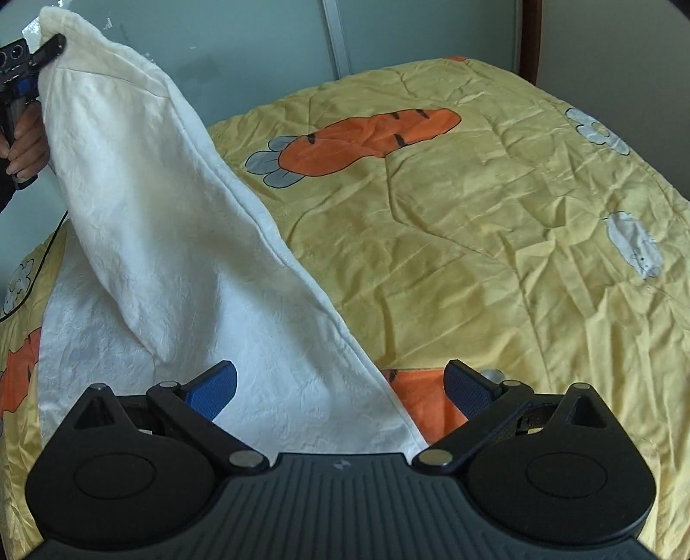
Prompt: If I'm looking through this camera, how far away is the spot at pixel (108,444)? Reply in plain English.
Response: In this image, the depth of the spot at pixel (108,444) is roughly 1.9 in.

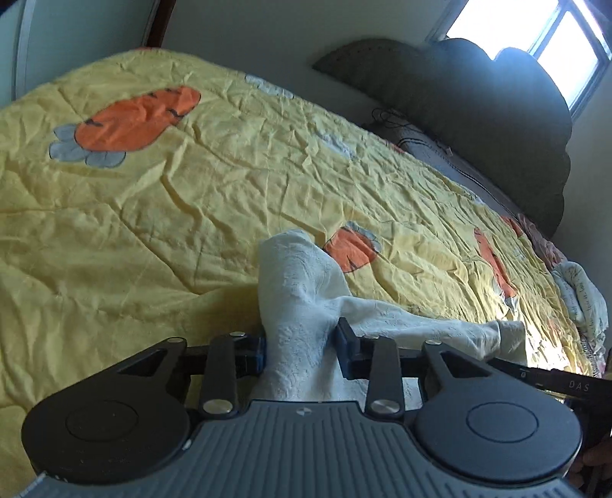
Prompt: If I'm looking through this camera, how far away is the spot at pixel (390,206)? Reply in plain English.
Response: In this image, the depth of the spot at pixel (390,206) is roughly 14.6 in.

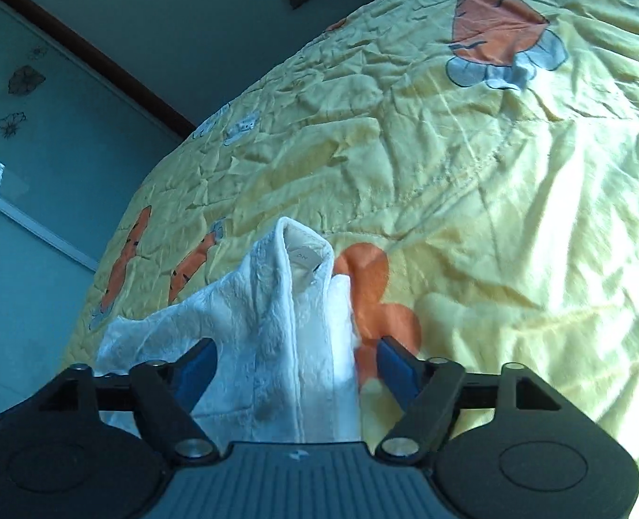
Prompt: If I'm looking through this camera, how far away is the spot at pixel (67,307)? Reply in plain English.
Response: In this image, the depth of the spot at pixel (67,307) is roughly 32.7 in.

